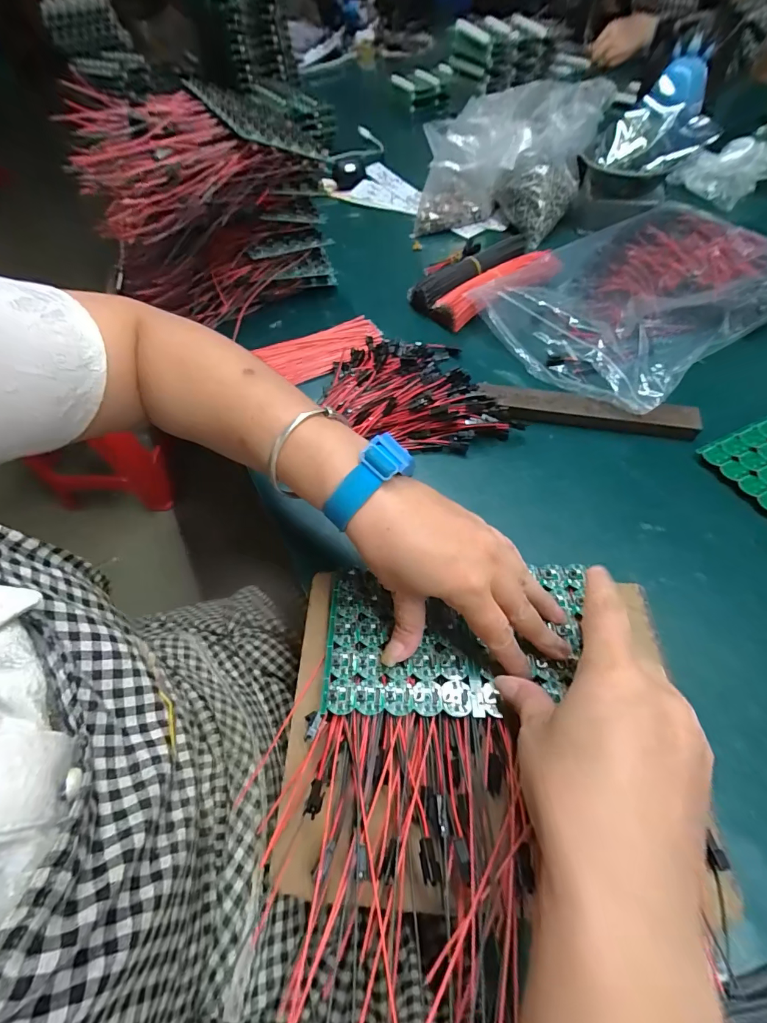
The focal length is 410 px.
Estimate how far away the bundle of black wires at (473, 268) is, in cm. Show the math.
Edge pixels: (411, 305), (520, 235)
Real span ≈ 17.0 cm
Span in pixels = sqrt((520 - 411)^2 + (305 - 235)^2) = 130 px
Depth = focal length * real span / span in pixels = 410 * 17.0 / 130 = 53.6 cm
